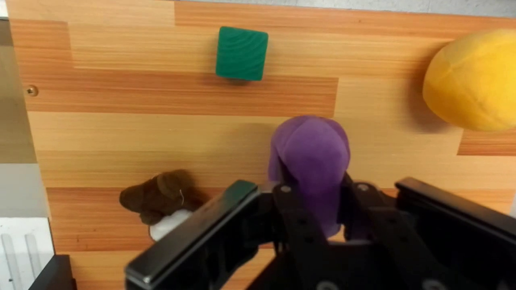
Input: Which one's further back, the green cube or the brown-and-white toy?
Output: It would be the brown-and-white toy.
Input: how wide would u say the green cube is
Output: My estimate is 0.030 metres.
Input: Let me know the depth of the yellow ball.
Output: Roughly 0.183 metres.
